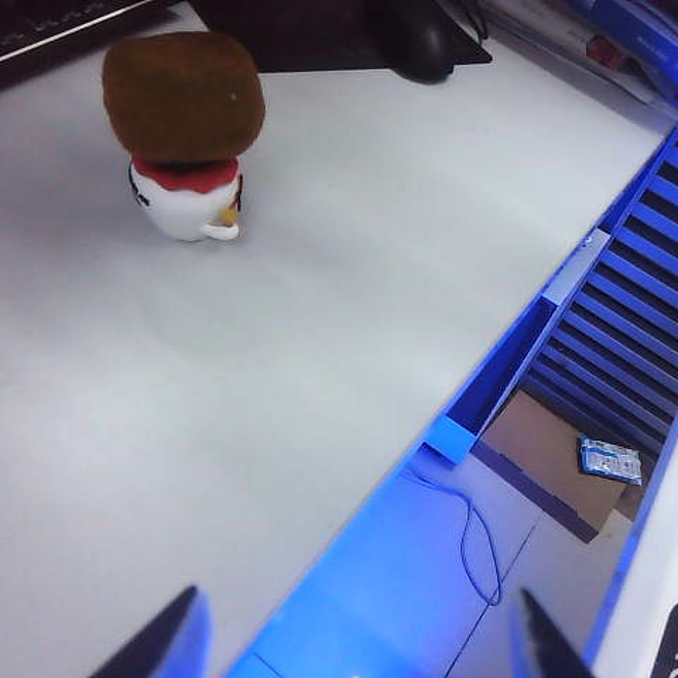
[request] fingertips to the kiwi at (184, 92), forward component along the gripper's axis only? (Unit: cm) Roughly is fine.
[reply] 23 centimeters.
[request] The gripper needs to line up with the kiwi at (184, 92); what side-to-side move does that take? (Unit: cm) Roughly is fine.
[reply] 9 centimeters to the left.
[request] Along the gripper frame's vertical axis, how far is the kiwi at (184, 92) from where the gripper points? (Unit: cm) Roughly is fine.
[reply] 4 centimeters up.
